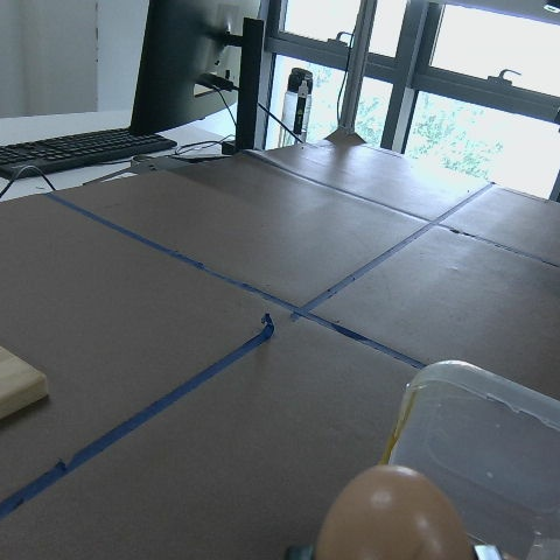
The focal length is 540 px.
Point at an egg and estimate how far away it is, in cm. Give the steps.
Position in the image: (390, 516)
Edge pixels: (328, 512), (456, 512)
Span in the image = 456 - 328 = 128 px
Real span ≈ 3.7 cm
Depth = focal length × real span / span in the image = 540 × 3.7 / 128 = 15.6 cm
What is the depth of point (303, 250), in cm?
70.0
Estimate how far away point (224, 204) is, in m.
0.792
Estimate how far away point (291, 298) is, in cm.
58.2
